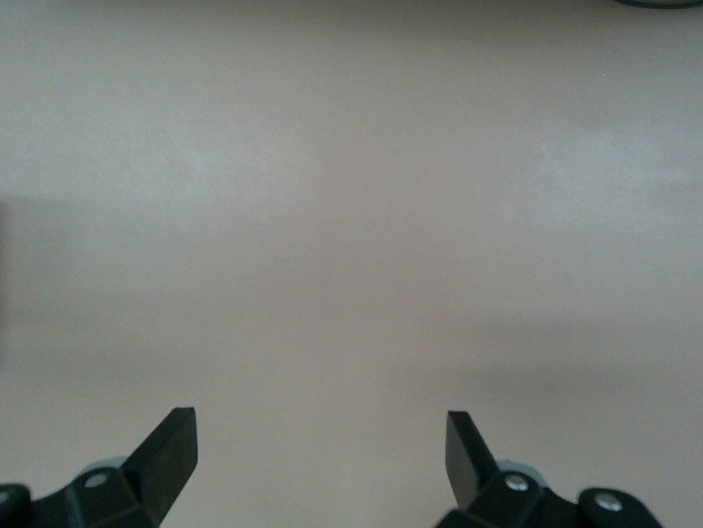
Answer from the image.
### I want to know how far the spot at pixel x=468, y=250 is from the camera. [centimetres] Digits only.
58.5

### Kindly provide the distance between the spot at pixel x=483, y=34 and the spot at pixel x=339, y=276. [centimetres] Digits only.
37.6

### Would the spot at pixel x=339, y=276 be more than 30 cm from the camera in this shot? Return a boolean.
True

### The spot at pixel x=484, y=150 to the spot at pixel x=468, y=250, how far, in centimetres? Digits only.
13.7

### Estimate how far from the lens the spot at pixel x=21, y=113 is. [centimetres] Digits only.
57.8

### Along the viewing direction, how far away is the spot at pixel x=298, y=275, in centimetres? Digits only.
59.3

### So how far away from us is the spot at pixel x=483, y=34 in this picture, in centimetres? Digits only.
56.0

